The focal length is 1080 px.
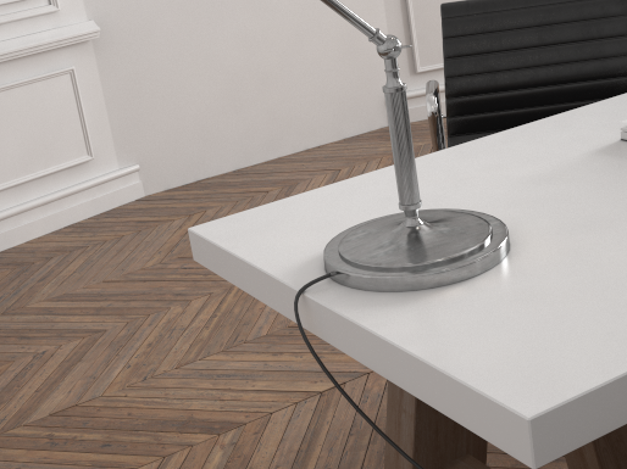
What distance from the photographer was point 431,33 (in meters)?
5.33

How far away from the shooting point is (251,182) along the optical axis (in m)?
4.83

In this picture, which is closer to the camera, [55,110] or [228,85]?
[55,110]

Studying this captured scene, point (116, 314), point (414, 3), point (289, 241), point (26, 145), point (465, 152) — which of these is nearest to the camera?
point (289, 241)

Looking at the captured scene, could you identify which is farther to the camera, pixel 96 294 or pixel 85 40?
pixel 85 40

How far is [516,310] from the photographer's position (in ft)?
4.36

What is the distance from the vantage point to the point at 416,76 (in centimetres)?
539

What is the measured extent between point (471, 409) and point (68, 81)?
3660 millimetres

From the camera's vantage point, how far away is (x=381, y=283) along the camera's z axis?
4.75ft

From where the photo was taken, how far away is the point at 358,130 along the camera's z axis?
17.5 ft

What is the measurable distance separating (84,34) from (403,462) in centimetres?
302

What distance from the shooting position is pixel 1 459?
277 cm

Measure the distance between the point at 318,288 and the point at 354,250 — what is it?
0.26 ft

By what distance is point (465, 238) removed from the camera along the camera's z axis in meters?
1.51

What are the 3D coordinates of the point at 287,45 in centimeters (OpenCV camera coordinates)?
(-12, -89, 505)

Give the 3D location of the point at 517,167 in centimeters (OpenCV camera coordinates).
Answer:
(36, -12, 189)

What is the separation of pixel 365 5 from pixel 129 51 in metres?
1.21

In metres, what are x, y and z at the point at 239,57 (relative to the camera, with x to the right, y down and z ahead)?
(-0.34, -0.82, 4.94)

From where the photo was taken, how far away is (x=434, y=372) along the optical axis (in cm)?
123

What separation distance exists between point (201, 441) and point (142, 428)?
200 mm

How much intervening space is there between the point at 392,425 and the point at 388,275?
0.66 m

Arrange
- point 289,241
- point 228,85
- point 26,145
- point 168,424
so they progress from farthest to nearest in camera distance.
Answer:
point 228,85 > point 26,145 > point 168,424 > point 289,241
